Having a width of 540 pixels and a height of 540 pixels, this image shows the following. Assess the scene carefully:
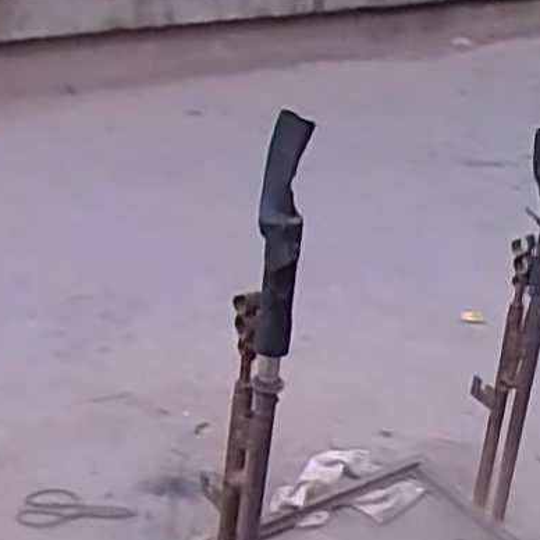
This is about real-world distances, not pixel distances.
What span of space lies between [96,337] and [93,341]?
0.01 meters

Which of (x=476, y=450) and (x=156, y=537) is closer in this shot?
(x=156, y=537)

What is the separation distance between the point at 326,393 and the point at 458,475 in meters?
0.35

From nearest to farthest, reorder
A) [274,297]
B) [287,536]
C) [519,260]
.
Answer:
[274,297] < [519,260] < [287,536]

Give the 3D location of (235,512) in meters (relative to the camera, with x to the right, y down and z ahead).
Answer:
(-0.044, 0.310, 1.147)

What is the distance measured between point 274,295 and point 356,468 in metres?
0.67

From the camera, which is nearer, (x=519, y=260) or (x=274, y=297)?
(x=274, y=297)

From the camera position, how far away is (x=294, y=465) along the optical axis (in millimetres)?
1654

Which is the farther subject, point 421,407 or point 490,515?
point 421,407

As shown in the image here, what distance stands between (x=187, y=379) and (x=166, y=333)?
16.6 centimetres

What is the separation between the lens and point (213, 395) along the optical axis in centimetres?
176.3

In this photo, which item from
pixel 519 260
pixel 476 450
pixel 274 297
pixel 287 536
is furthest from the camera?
pixel 476 450

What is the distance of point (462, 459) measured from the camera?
1.61 meters

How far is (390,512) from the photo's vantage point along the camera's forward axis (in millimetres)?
1515

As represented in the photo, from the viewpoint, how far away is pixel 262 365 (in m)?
1.05

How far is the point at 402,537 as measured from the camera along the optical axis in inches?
57.48

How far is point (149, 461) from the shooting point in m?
1.67

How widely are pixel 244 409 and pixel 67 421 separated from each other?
2.797ft

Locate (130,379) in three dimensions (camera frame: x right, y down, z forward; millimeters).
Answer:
(-287, 228, 1897)

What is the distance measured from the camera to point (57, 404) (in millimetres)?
1886

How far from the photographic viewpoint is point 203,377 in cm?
181.5

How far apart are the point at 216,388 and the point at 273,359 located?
0.75m

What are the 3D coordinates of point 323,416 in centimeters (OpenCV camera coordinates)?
(10.3, 28.6, 174.2)
